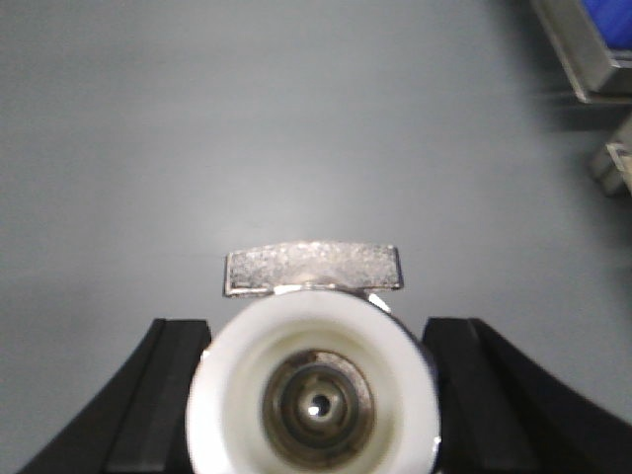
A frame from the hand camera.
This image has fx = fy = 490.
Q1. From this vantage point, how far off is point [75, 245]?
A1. Roughly 1.20m from the viewpoint.

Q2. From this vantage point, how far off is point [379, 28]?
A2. Roughly 1.62m from the viewpoint.

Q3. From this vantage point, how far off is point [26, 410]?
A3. Roughly 1.02m from the viewpoint.

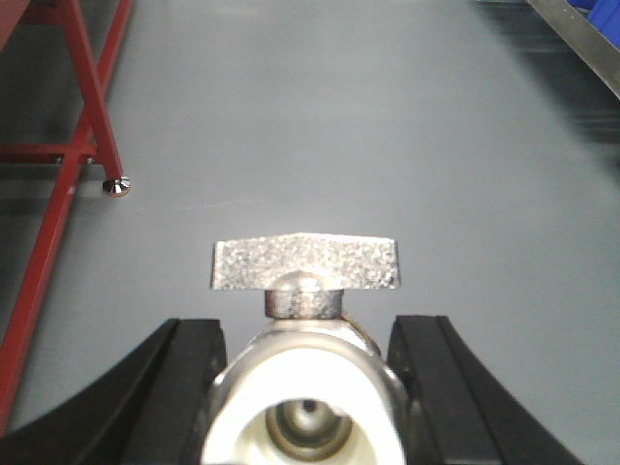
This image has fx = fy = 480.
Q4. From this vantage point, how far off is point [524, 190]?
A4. Roughly 1.68m from the viewpoint.

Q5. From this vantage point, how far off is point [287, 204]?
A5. Roughly 1.50m from the viewpoint.

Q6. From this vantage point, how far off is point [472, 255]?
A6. Roughly 1.46m from the viewpoint.

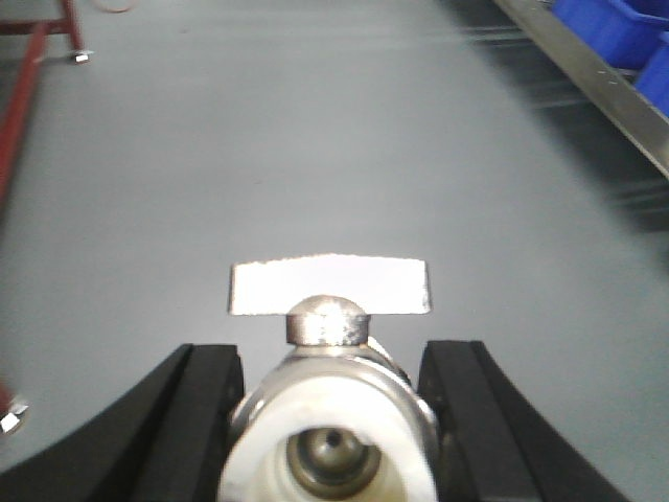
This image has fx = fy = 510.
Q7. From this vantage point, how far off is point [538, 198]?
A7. Roughly 1.71m from the viewpoint.

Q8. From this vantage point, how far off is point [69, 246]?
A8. Roughly 1.35m from the viewpoint.

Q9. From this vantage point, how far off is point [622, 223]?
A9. Roughly 1.68m from the viewpoint.

